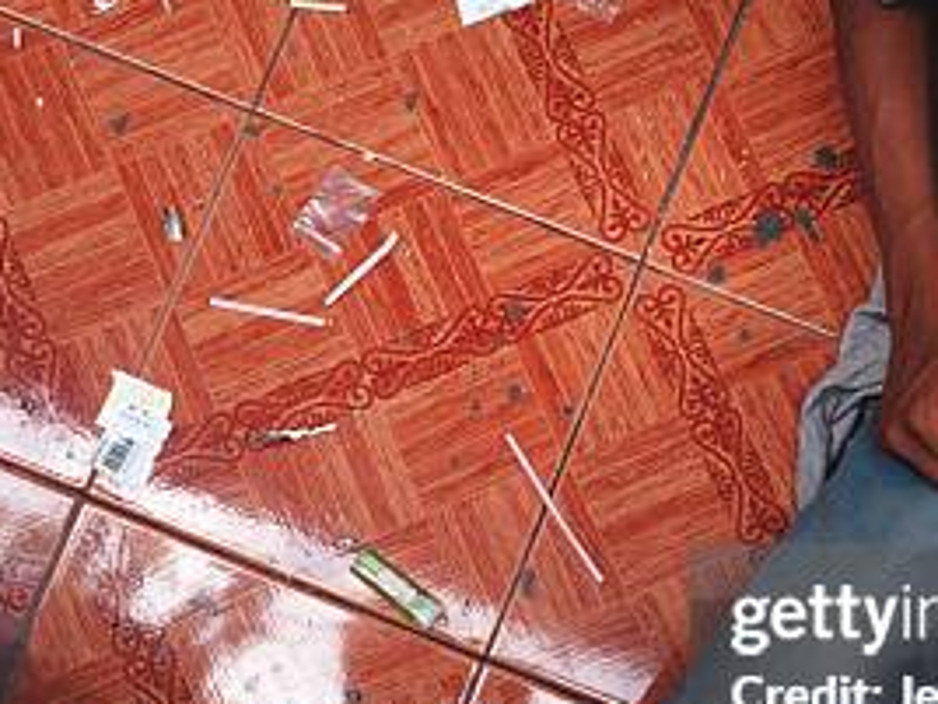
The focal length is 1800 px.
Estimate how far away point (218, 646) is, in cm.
127.0
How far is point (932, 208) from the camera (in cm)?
108.8
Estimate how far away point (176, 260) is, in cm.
131.1
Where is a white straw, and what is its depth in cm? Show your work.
Location: (554, 509)
Opposite edges: (505, 436), (600, 583)
Size in the image = sqrt((600 - 505)**2 + (583 - 436)**2) = 175 px
Physical size ~ 12.5 cm
Distance = focal length * physical size / size in the image = 1800 * 12.5 / 175 = 128.6 cm
